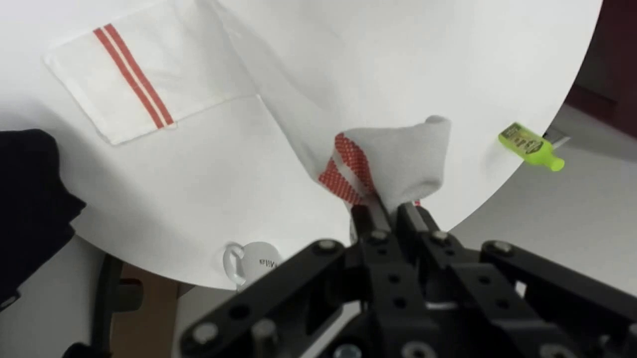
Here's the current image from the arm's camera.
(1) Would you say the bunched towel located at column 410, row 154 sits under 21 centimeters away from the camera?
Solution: Yes
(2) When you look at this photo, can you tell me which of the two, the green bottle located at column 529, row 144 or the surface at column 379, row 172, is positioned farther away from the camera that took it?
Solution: The green bottle located at column 529, row 144
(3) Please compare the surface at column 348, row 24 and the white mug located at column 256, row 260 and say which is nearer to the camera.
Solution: The surface at column 348, row 24
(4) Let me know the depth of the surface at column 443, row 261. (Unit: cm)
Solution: 11.2 centimeters
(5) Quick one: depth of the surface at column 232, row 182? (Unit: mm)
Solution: 600 millimeters
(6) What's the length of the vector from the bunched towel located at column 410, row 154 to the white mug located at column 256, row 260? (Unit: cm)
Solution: 53.6 centimeters
